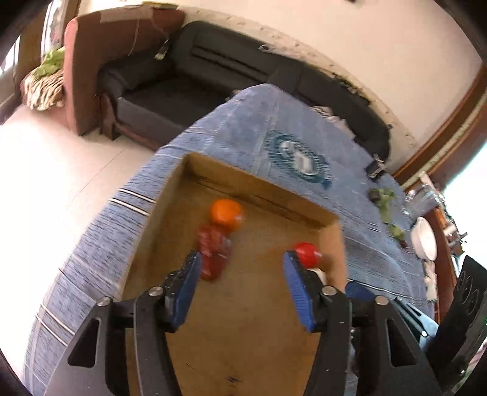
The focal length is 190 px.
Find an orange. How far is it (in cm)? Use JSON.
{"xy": [227, 213], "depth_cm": 16.6}
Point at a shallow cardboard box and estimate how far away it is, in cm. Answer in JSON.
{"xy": [242, 340], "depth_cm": 13.2}
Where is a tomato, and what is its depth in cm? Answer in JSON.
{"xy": [310, 257], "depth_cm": 18.3}
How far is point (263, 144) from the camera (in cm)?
30.7
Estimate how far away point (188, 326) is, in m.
0.123
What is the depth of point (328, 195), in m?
0.312
